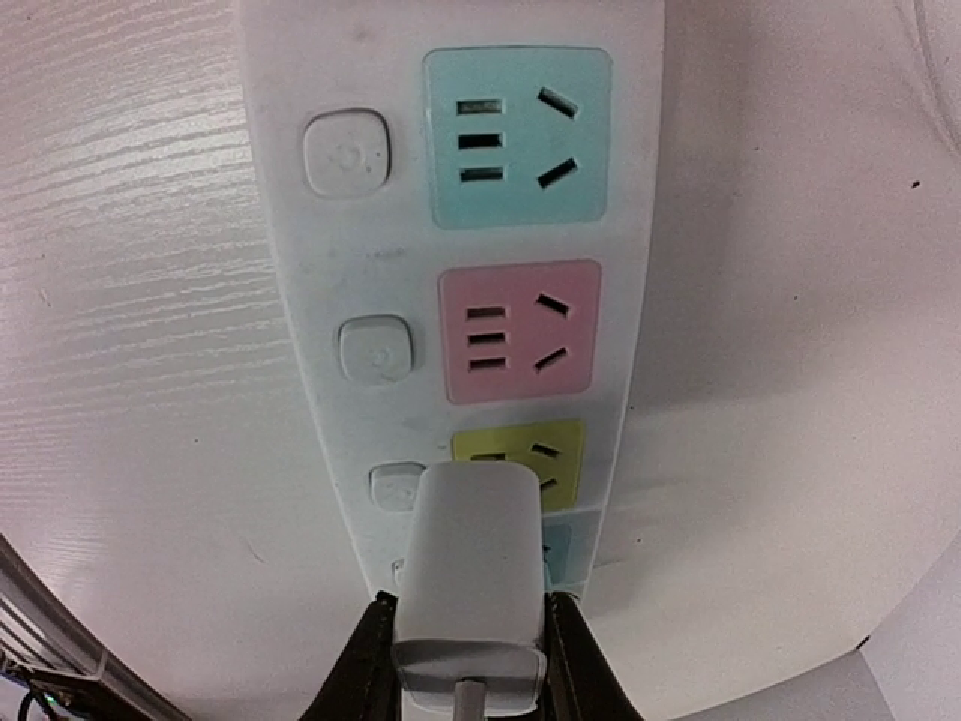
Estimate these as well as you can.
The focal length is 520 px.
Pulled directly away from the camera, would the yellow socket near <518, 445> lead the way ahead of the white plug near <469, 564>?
yes
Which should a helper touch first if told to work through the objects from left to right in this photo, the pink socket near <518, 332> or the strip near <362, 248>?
the strip
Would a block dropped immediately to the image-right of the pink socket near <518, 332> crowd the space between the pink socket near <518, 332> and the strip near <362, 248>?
no
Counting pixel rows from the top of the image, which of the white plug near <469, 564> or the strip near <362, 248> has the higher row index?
the white plug
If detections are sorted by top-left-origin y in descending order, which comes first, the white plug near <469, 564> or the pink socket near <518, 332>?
the white plug
